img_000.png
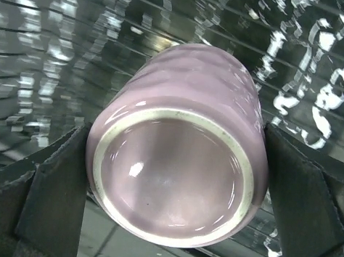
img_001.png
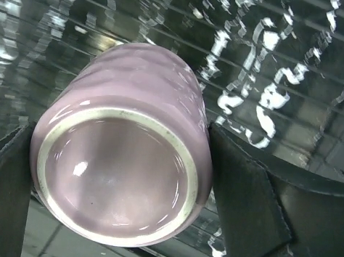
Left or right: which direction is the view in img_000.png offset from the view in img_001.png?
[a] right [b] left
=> b
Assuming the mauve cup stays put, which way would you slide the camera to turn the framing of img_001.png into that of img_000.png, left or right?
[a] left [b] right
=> a
